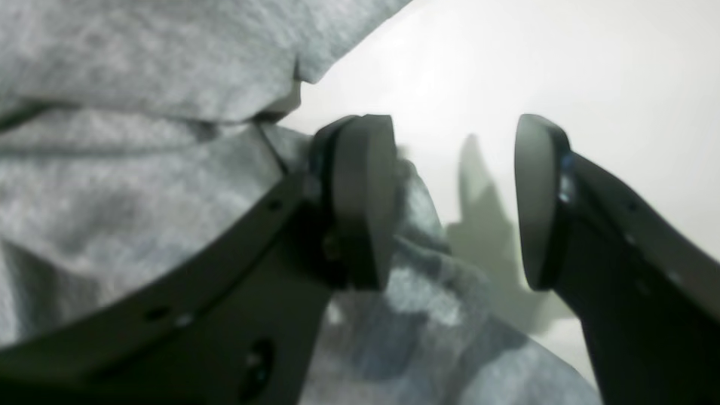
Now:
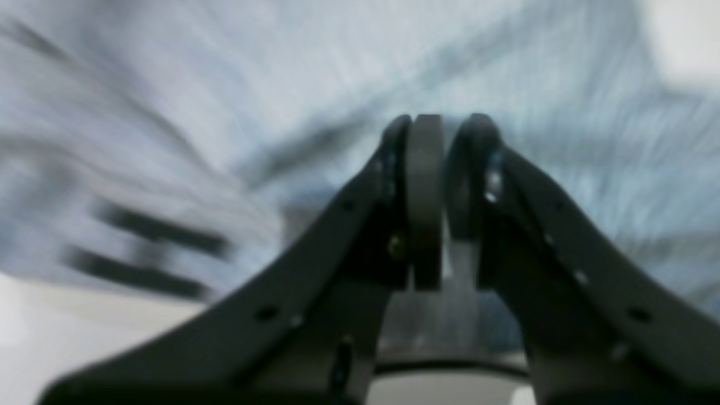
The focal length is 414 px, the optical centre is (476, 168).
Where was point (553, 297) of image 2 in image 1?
on the gripper
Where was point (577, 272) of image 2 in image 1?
on the gripper
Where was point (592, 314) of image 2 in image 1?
on the gripper
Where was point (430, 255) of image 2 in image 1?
on the gripper
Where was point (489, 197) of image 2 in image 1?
on the gripper
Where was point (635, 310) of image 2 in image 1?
on the gripper
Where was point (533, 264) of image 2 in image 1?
on the gripper
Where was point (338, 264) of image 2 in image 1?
on the gripper
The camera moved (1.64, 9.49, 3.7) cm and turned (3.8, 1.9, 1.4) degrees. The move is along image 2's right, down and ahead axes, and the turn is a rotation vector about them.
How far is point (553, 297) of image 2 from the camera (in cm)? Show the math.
In image 1: it moves with the camera, so can't triangulate
Depth: about 6.9 cm
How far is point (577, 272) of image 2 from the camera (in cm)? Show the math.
In image 1: it moves with the camera, so can't triangulate
Depth: about 6.4 cm
